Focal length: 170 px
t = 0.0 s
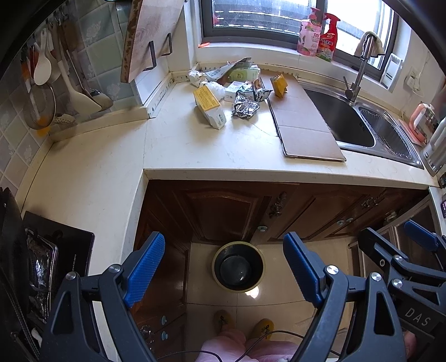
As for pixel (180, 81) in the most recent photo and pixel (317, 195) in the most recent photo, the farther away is pixel (180, 81) in the most recent photo.
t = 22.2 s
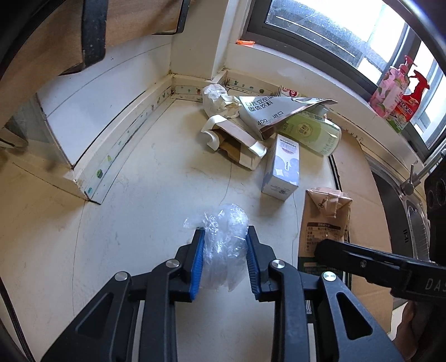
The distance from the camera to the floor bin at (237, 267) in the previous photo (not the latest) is 0.92 m.
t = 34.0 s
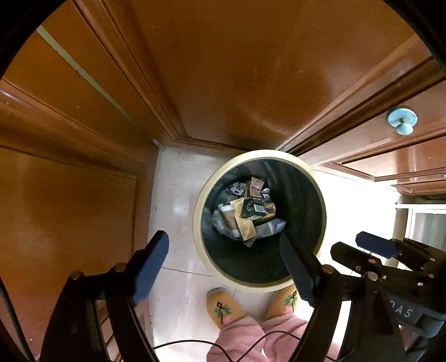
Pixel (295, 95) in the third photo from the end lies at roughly 0.49 m from the camera.
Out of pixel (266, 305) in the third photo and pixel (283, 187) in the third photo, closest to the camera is pixel (283, 187) in the third photo.
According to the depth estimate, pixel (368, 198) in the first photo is 0.44 m from the camera.
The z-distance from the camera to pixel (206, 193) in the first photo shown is 0.44 m.
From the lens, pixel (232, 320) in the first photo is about 0.74 m away.
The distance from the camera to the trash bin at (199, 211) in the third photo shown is 0.25 m.
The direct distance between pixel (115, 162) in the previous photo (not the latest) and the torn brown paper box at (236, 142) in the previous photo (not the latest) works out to 0.17 m.
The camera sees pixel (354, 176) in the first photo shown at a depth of 0.33 m.
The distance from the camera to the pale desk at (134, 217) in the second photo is 0.17 m.
